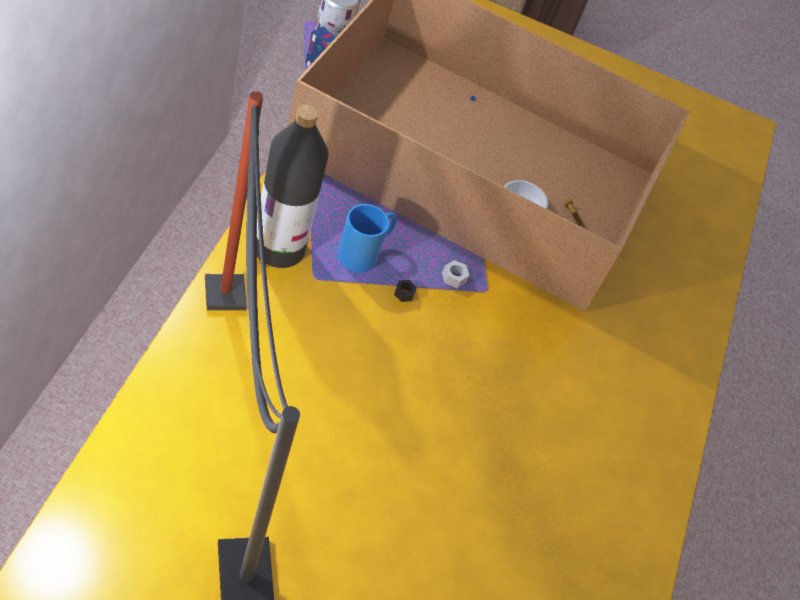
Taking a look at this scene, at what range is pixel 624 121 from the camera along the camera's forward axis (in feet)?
6.88

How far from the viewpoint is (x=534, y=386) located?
5.883 ft

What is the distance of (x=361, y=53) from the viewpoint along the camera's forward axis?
2.12 m

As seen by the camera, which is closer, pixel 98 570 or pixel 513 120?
pixel 98 570

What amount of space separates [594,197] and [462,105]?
0.31m

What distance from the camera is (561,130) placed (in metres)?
2.17

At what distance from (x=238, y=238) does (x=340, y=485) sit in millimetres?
392

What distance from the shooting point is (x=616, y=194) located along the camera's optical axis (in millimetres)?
2094

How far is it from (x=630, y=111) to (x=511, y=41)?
0.26 m

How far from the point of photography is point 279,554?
1529mm

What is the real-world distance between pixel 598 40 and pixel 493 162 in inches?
66.03

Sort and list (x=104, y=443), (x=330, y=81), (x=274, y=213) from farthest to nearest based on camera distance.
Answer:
1. (x=330, y=81)
2. (x=274, y=213)
3. (x=104, y=443)

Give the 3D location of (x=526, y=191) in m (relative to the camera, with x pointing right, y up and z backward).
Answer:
(0.231, 0.198, -2.030)

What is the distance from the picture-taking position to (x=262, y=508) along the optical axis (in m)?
1.31

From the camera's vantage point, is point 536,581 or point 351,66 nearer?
point 536,581

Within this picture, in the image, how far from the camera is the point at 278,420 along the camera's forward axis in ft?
5.42

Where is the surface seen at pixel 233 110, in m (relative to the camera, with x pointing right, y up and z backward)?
(-0.454, 0.517, -3.036)

